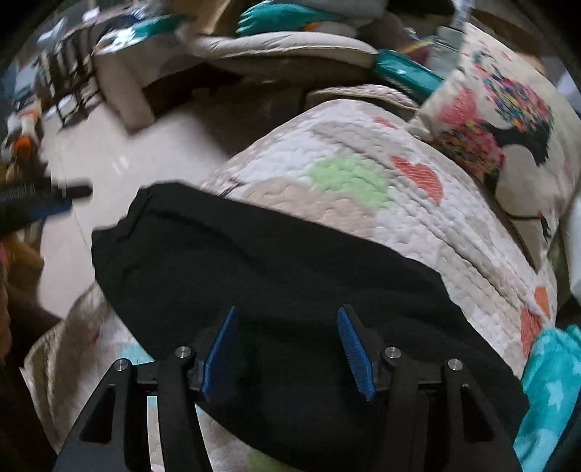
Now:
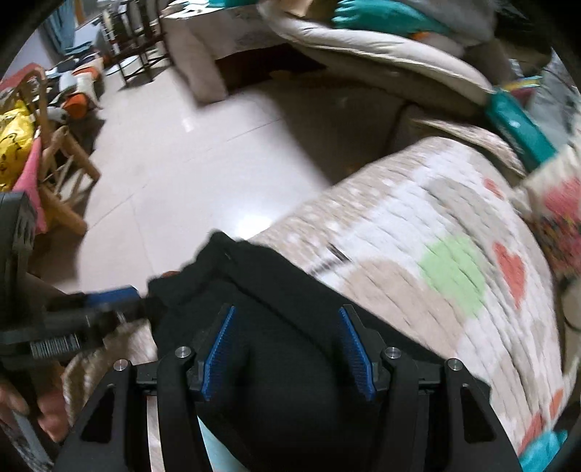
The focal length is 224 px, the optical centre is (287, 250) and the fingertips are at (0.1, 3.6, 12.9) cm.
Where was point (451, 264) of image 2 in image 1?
[343, 172]
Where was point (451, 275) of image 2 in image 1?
[345, 180]
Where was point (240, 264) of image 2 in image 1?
[163, 197]
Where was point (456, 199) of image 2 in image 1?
[342, 132]
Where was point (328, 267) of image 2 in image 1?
[230, 191]
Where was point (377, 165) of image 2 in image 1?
[272, 130]
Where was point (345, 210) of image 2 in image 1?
[242, 159]
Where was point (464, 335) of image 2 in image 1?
[378, 226]
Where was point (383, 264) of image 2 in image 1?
[273, 180]
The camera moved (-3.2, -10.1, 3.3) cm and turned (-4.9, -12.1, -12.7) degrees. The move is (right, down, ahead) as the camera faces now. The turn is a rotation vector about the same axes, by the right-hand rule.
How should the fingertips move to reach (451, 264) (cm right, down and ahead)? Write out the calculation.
Match in image 1: (343, 172)
Lens distortion: too large to triangulate
Estimated depth ~ 17.9 cm
Right of the camera ~ 16.4 cm
Down from the camera ~ 1.4 cm
Offset = (right, down, depth) - fingertips = (16.4, 1.4, 17.9) - (0.1, 3.6, 12.9) = (16.3, -2.2, 5.0) cm
If I closed now, would that point be between the fingertips? no
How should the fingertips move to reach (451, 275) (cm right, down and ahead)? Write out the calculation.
Match in image 1: (345, 180)
Lens distortion: too large to triangulate
Estimated depth ~ 17.5 cm
Right of the camera ~ 16.1 cm
Down from the camera ~ 2.5 cm
Offset = (right, down, depth) - fingertips = (16.1, 2.5, 17.5) - (0.1, 3.6, 12.9) = (16.0, -1.1, 4.6) cm
If I closed now, would that point be between the fingertips? no
